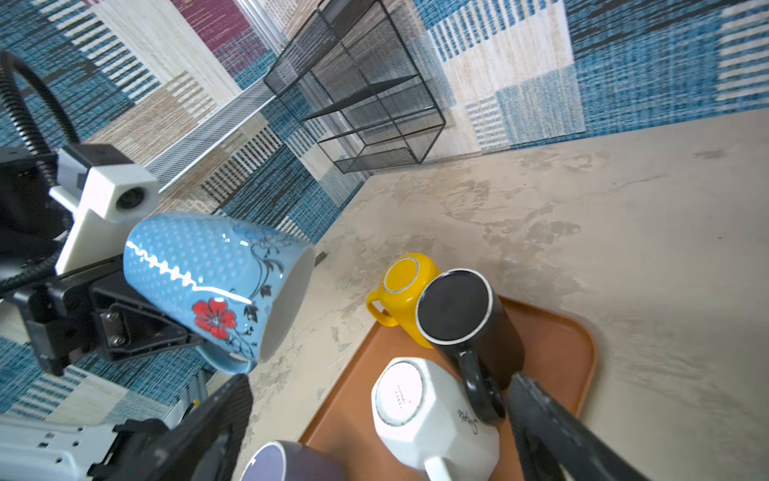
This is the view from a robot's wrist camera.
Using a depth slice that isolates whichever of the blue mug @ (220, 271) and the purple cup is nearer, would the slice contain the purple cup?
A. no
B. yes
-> A
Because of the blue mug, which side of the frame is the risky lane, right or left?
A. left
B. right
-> A
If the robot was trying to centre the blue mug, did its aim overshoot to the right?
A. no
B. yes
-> B
